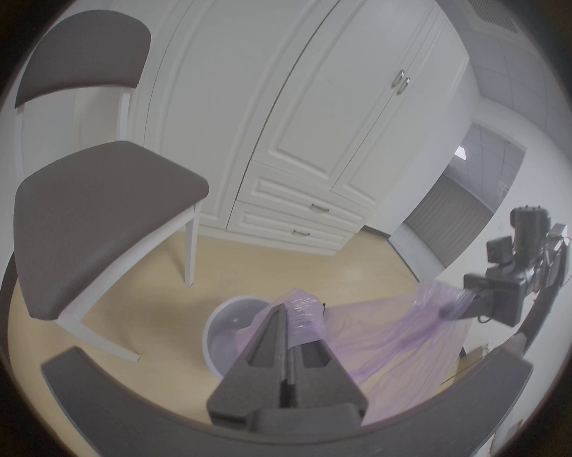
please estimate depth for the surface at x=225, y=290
0.590m
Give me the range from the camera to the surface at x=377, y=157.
0.639m
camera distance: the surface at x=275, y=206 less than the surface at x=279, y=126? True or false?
false
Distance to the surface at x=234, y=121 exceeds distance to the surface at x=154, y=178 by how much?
0.198m
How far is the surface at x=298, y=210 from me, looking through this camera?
0.750m
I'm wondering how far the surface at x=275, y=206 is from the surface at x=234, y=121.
0.393m
